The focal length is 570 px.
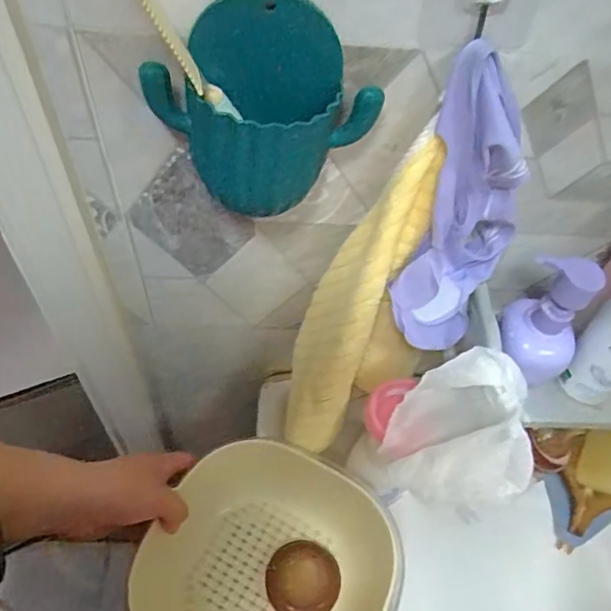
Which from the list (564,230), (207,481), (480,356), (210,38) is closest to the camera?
(210,38)

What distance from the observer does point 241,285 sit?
51.6 centimetres

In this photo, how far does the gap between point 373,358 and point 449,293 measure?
0.098m

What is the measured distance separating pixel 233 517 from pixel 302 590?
97 mm

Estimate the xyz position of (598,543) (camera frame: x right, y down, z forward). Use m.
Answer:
(0.310, 0.252, 0.602)

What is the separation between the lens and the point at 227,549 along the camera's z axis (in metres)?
0.520

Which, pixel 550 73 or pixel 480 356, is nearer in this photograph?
pixel 550 73

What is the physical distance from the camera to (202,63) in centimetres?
33.2

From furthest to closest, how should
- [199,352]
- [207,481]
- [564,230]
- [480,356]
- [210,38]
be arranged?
[199,352]
[207,481]
[564,230]
[480,356]
[210,38]

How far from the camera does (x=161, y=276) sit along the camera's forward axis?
1.668 ft

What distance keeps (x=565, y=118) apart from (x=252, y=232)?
239 mm

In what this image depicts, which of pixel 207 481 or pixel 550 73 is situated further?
pixel 207 481

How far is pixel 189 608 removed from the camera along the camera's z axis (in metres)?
0.491

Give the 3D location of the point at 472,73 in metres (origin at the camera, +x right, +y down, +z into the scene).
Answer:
(0.094, -0.129, 0.318)

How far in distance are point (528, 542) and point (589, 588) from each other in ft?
0.229

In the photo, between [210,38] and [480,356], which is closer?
[210,38]

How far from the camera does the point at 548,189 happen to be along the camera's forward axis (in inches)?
16.63

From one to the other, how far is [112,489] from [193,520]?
0.108 m

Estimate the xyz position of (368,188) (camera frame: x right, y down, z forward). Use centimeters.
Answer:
(4.7, -8.8, 42.8)

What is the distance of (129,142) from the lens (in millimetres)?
387

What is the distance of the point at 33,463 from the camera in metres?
0.416

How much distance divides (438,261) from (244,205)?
0.474 feet

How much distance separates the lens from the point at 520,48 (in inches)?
13.12
